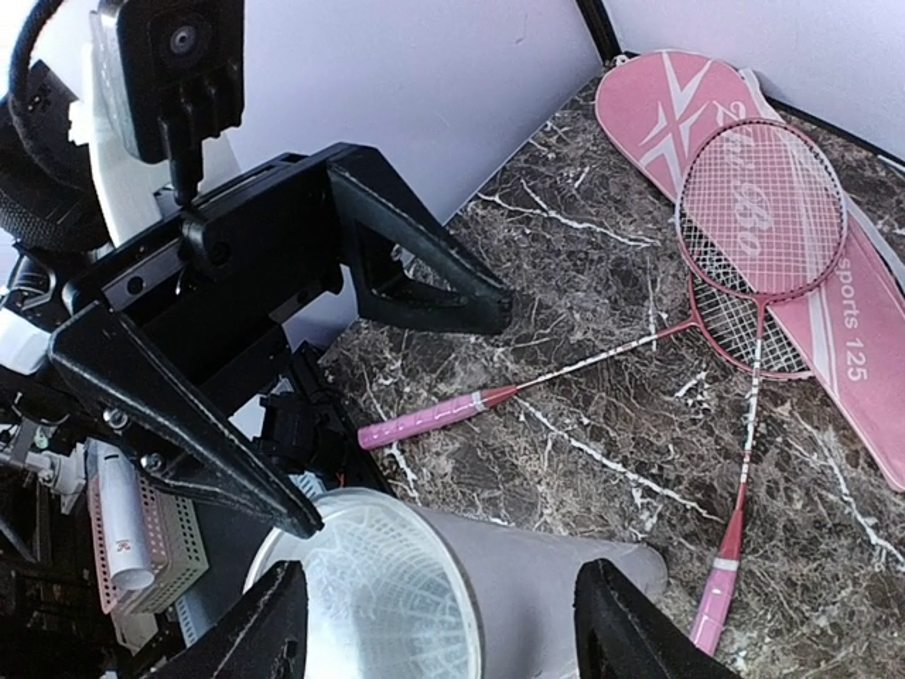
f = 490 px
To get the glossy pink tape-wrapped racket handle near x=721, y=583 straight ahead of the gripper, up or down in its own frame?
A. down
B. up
A. down
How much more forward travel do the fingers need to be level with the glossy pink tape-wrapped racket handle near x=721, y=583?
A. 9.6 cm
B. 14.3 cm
B. 14.3 cm
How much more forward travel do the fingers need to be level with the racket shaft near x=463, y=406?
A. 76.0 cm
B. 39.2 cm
B. 39.2 cm
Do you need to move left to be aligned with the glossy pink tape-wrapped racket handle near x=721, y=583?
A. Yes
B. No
B. No
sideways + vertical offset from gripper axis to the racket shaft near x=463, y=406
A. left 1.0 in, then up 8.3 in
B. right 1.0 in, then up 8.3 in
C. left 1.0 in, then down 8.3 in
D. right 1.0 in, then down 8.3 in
D. right 1.0 in, then down 8.3 in
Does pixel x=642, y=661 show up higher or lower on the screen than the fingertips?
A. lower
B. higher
A. lower
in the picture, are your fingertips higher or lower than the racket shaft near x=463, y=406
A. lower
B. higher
A. lower
